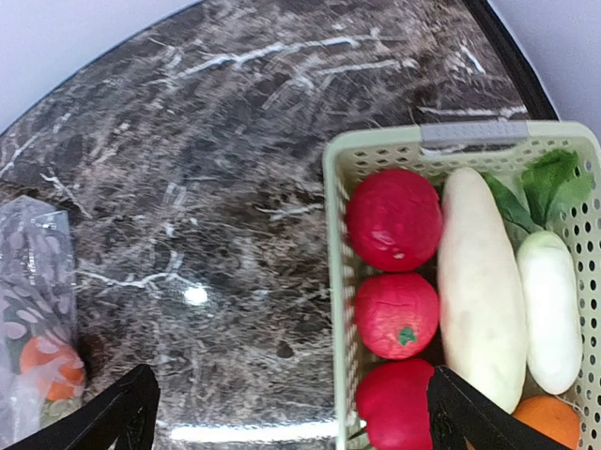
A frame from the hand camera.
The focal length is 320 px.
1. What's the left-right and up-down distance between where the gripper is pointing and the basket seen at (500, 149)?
right by 14.8 cm / up by 5.3 cm
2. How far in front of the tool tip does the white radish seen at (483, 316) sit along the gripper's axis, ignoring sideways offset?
7.7 cm
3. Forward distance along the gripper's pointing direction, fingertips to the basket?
13.6 cm
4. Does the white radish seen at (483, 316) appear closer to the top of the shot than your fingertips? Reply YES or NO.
YES
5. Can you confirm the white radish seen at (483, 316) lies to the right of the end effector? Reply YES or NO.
YES
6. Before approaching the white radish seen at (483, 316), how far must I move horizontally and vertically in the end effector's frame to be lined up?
right by 12.6 cm / down by 4.6 cm
